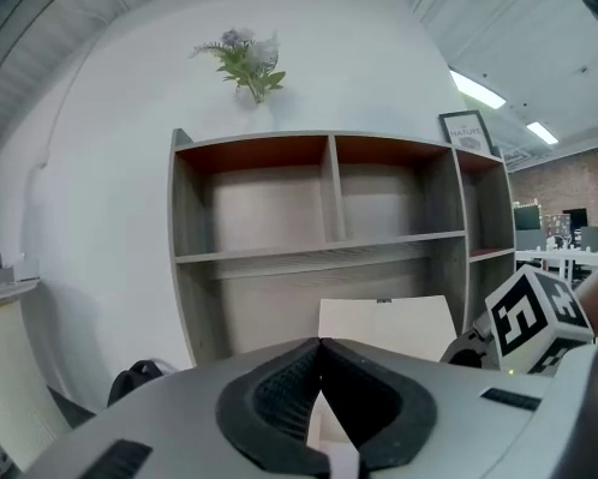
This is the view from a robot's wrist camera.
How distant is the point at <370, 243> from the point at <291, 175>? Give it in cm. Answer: 27.1cm
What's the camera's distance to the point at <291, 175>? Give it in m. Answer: 0.463m
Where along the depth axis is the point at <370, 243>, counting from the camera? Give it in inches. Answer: 12.7in
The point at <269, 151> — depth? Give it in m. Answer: 0.384m
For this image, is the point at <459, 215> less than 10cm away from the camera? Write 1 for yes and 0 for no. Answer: 0
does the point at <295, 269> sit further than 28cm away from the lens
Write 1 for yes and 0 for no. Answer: 1
